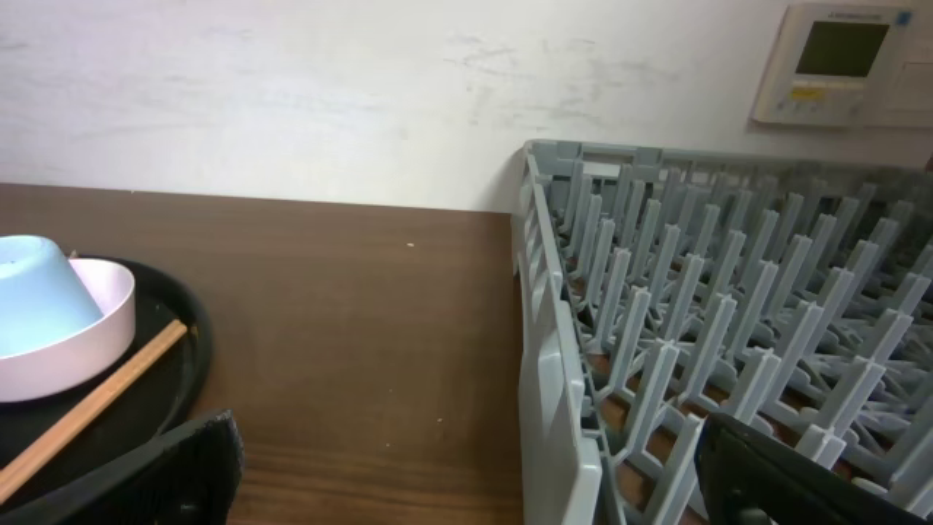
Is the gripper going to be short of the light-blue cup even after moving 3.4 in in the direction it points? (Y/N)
Y

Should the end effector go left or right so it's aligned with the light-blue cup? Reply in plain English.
I'm going with left.

